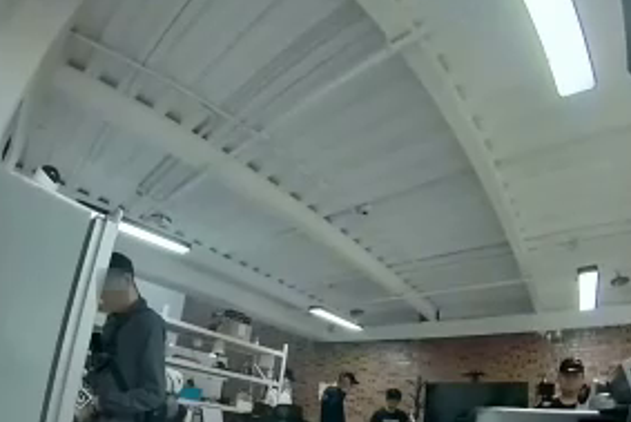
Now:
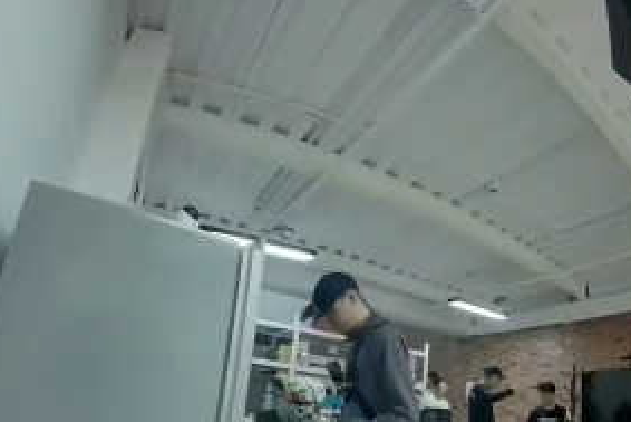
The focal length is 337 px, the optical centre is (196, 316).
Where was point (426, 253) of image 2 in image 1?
[295, 261]
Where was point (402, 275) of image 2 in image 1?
[270, 279]
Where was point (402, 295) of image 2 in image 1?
[267, 298]
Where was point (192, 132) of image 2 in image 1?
[84, 101]
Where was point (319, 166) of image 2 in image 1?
[205, 160]
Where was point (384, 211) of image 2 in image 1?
[261, 215]
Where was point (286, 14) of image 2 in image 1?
[203, 1]
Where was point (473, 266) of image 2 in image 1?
[336, 279]
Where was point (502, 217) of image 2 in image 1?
[369, 238]
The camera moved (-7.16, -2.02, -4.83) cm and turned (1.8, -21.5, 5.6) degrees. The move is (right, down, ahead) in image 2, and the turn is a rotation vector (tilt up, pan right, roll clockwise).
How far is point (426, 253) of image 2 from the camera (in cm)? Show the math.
Same point in image 1: (295, 261)
Lens distortion: too large to triangulate
Depth ≈ 339.2 cm
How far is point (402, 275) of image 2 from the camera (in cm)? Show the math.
Same point in image 1: (270, 279)
Lens distortion: too large to triangulate
Depth ≈ 399.1 cm
